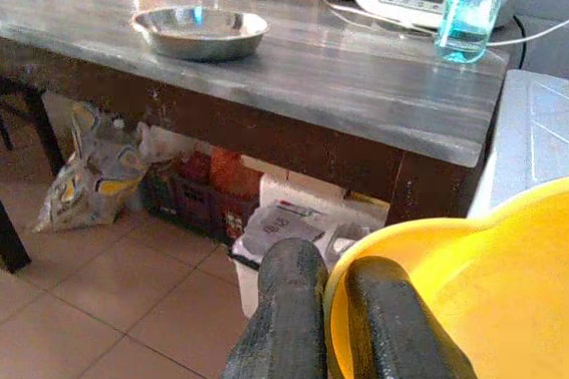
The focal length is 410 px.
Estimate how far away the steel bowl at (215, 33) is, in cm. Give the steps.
Actual size ≈ 12.8 cm
Opposite edges: (141, 33), (264, 33)
Apparent size = 264 − 141 = 123 px
Depth = focal length × actual size ÷ apparent size = 410 × 12.8 ÷ 123 = 42.7 cm
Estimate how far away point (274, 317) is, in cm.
6.9
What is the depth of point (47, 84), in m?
0.543
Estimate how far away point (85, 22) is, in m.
0.519
